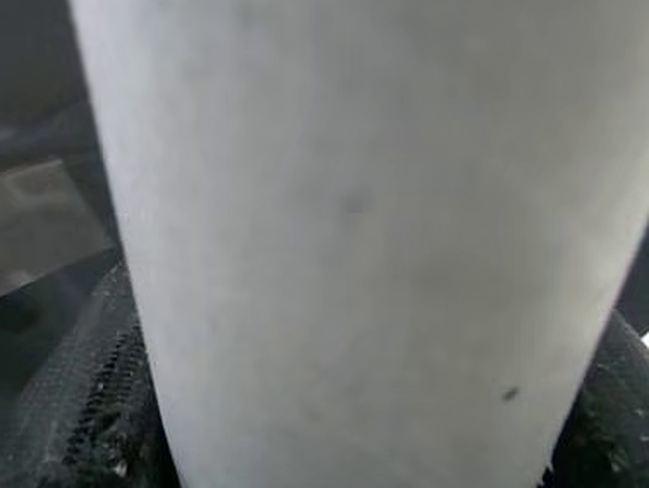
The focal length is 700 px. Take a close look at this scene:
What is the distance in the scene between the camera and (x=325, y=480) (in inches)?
2.25

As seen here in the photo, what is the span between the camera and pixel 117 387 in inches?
2.49

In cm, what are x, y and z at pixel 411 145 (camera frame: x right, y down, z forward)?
(0.6, -0.7, 4.8)

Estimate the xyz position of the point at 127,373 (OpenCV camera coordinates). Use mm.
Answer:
(-18, 12, 64)

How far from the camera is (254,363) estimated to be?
0.180ft

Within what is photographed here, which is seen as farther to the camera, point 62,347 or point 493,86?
point 62,347

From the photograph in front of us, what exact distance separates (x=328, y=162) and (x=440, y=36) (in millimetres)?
12

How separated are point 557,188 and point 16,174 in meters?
0.343

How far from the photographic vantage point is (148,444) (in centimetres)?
6.2

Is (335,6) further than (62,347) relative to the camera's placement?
No

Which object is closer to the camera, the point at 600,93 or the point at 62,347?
the point at 600,93

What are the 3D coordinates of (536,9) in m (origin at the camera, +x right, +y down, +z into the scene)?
(0.013, -0.015, 0.043)

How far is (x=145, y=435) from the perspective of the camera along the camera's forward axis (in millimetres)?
62

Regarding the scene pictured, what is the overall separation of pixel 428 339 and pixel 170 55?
0.029 meters

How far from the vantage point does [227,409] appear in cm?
5.6

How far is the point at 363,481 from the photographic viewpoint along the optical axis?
2.25 inches

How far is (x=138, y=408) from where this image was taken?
0.062 m

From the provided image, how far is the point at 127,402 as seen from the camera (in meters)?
0.062
